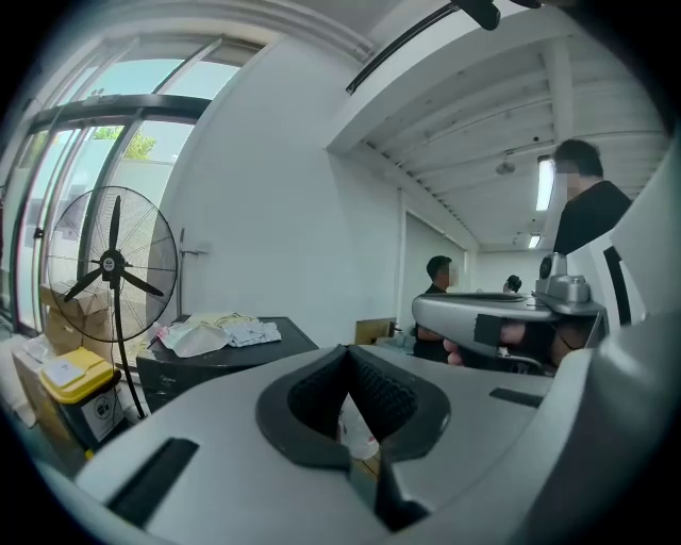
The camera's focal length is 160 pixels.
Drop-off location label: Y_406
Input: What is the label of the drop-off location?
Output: The drop-off location is labelled Y_406.
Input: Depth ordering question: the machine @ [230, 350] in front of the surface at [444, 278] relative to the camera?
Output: yep
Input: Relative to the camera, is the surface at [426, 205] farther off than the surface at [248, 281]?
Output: yep
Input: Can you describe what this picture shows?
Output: A fisheye view over a grey gripper device shows a white-walled room with a large fan by tall windows, a yellow-lidded bin, cloths on a dark box-like surface, and a few people on the right.
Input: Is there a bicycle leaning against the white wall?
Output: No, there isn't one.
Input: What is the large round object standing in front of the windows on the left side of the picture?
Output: It is a black pedestal fan with a wire cage.
